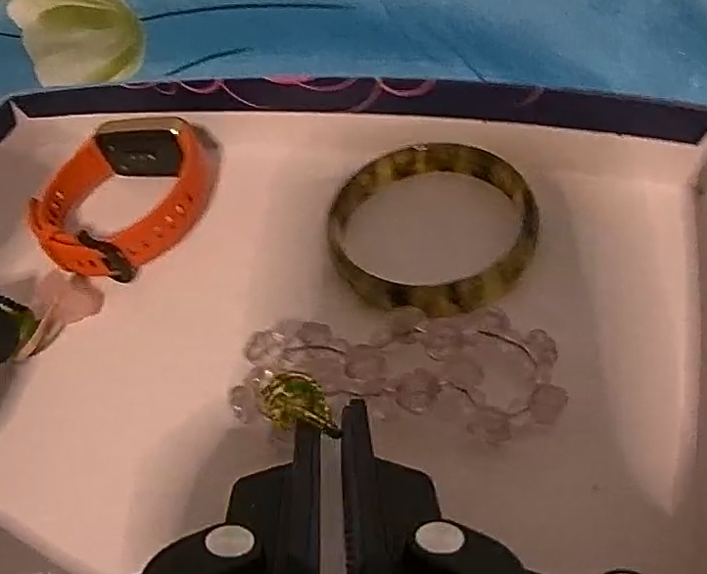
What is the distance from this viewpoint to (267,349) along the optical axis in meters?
0.16

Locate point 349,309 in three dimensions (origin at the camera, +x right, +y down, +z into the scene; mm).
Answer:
(-1, 6, 165)

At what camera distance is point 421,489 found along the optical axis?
0.09 meters

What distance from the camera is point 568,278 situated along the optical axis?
15.6 cm

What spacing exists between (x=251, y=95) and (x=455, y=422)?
0.13 metres

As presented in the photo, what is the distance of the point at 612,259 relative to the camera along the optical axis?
15.7 cm

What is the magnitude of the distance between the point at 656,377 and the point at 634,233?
4.7 cm

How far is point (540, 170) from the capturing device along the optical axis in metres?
0.18

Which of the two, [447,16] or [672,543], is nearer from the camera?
[672,543]

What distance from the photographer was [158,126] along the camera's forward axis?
0.20m

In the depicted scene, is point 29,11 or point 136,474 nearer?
point 136,474

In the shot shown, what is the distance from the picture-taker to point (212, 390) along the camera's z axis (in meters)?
0.16

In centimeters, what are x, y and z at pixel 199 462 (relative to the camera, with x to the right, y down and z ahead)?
(-3.9, 4.5, 14.4)

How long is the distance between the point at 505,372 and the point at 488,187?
0.218 ft

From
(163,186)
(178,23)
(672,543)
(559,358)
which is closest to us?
(672,543)

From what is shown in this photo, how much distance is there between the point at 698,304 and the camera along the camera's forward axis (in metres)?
0.14

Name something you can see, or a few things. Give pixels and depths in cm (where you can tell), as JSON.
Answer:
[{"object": "small green-and-gold earring", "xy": [289, 400]}, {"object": "tortoiseshell bangle", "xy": [430, 224]}, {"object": "orange watch", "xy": [122, 207], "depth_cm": 21.4}, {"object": "pink charm", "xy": [70, 299], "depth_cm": 18.1}, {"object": "white-lined tray", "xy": [639, 207], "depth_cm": 16.5}, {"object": "clear bead bracelet", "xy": [416, 373]}]

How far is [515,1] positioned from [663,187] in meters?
0.10
